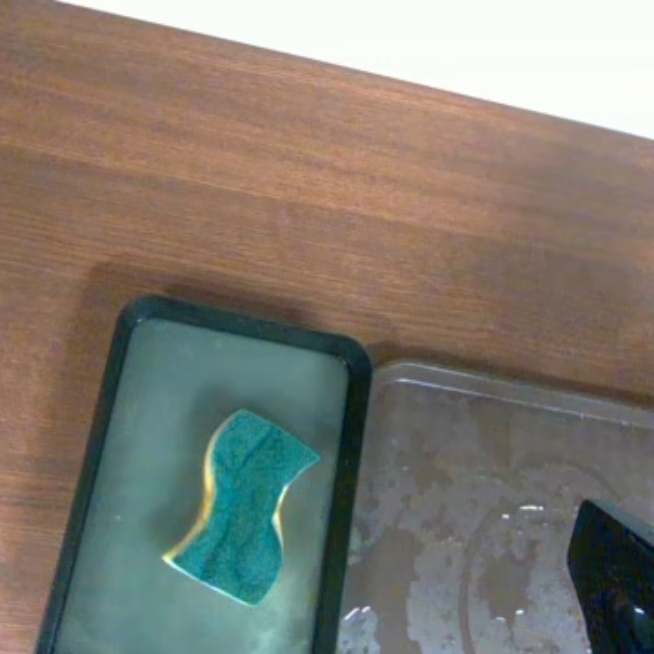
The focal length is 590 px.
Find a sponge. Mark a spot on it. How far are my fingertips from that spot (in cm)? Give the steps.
Where the fingertips would meet: at (278, 536), depth ≈ 9.5 cm
Sponge: at (229, 553), depth ≈ 39.0 cm
Ahead = object depth − fingertip depth = 39.0 − 9.5 = 29.5 cm
Right of the fingertips ≈ -3.5 cm
Down from the fingertips ≈ 11.5 cm
Total distance = √(ahead² + right² + down²) = √(29.5² + (-3.5)² + 11.5²) = 31.9 cm
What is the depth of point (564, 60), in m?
0.519
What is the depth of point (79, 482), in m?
0.392
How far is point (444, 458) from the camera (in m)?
0.470
